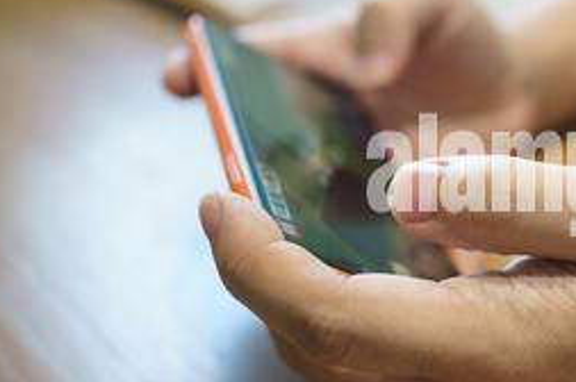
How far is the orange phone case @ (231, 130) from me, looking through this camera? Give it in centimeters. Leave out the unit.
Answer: 44.2
